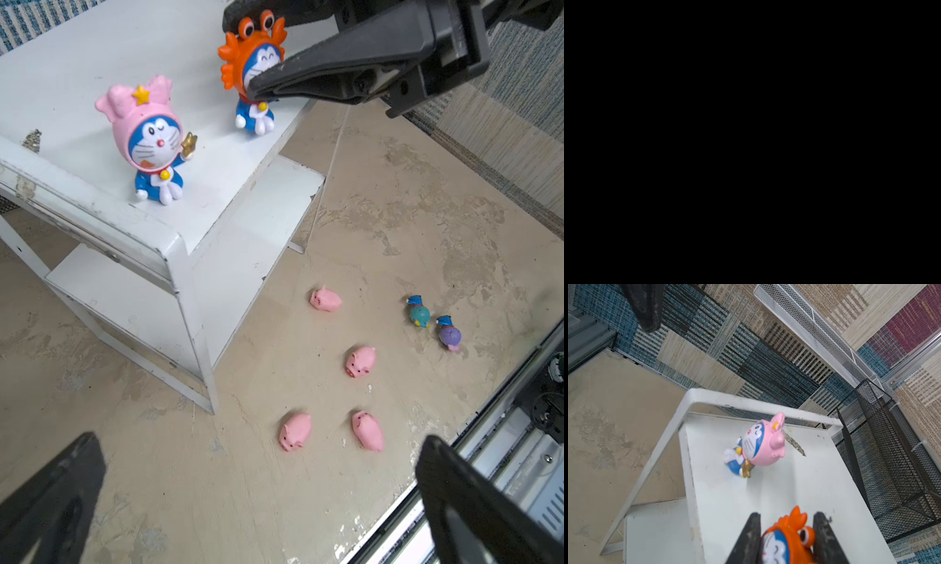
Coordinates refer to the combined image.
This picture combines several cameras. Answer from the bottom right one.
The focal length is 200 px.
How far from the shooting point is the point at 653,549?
0.838 ft

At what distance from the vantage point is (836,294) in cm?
48.1

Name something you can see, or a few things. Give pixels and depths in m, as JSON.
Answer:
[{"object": "orange-hooded toy", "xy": [788, 555], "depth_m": 0.083}, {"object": "shelf", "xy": [782, 489], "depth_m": 0.168}]

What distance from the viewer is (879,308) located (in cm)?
48.6

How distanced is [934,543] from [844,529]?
377mm

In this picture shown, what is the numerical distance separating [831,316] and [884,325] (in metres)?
0.160

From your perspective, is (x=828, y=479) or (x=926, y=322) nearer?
(x=828, y=479)

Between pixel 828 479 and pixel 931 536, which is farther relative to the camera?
pixel 931 536

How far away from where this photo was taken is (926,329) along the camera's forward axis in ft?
1.647

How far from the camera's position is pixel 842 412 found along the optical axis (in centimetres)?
71.8

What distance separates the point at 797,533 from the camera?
89 mm

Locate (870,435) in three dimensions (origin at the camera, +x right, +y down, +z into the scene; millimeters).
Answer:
(375, 35, 603)

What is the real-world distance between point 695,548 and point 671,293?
59.0cm

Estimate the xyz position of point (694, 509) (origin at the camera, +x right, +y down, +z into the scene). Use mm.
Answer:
(-33, 46, 126)

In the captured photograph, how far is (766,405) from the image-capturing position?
17.8cm

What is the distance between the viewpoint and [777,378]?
664mm

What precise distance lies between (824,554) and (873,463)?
0.599 meters

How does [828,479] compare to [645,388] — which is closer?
[828,479]
